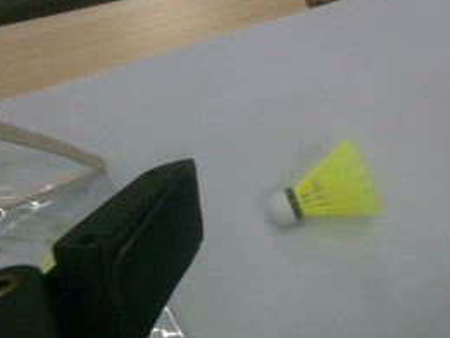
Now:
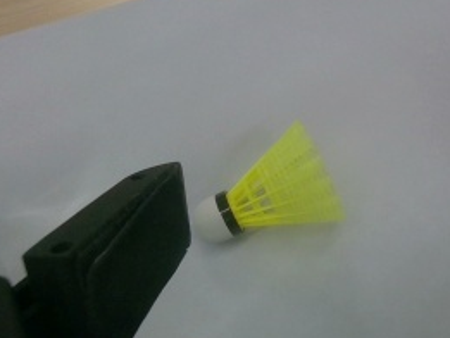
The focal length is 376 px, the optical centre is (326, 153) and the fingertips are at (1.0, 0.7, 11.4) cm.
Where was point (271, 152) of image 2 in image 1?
[327, 160]
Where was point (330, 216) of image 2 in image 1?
[370, 209]
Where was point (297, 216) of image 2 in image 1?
[345, 208]
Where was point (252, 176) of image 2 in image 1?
[313, 177]
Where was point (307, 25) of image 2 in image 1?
[349, 59]
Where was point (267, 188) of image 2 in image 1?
[324, 187]
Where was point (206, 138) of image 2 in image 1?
[273, 148]
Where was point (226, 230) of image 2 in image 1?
[292, 215]
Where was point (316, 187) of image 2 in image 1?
[361, 187]
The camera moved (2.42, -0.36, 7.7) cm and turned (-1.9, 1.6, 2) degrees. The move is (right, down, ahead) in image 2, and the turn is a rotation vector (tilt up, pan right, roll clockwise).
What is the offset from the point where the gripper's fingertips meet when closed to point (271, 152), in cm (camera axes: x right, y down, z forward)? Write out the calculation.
Same point in image 1: (327, 160)
Lens distortion: small
Without the rotation = (327, 160) rotated by (1.9, -1.6, -2) degrees = (317, 148)
Parallax in x = 317 - 271 = 46 px
Pixels from centre = 317 - 326 = -9 px
Depth = (focal length * move right - pixels from centre * move ahead) / parallax = (376 * 2.42 - (-9) * 7.7) / 46 = (909.92 - (-69.3)) / 46 = 979.22 / 46 = 21.3 cm
Right of the camera = (x - centre x) * depth / focal length = (271 - 326) * 21.3 / 376 = -3.1 cm
Down from the camera = (y - centre y) * depth / focal length = (152 - 153) * 21.3 / 376 = -0.1 cm
From the fingertips = (right, down, depth) - fingertips = (-3.1, -0.1, 21.3) - (1.0, 0.7, 11.4) = (-4.1, -0.8, 9.9) cm
Would closing now pinch that exact spot? no
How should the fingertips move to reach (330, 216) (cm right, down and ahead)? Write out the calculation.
Same point in image 1: (370, 209)
Lens distortion: small
Without the rotation = (370, 209) rotated by (1.9, -1.6, -2) degrees = (361, 195)
Parallax in x = 361 - 330 = 31 px
Pixels from centre = 361 - 326 = 35 px
Depth = (focal length * move right - pixels from centre * move ahead) / parallax = (376 * 2.42 - 35 * 7.7) / 31 = (909.92 - 269.5) / 31 = 640.42 / 31 = 20.7 cm
Right of the camera = (x - centre x) * depth / focal length = (330 - 326) * 20.7 / 376 = 0.2 cm
Down from the camera = (y - centre y) * depth / focal length = (216 - 153) * 20.7 / 376 = 3.5 cm
From the fingertips = (right, down, depth) - fingertips = (0.2, 3.5, 20.7) - (1.0, 0.7, 11.4) = (-0.8, 2.8, 9.3) cm
Would closing now pinch that exact spot? no
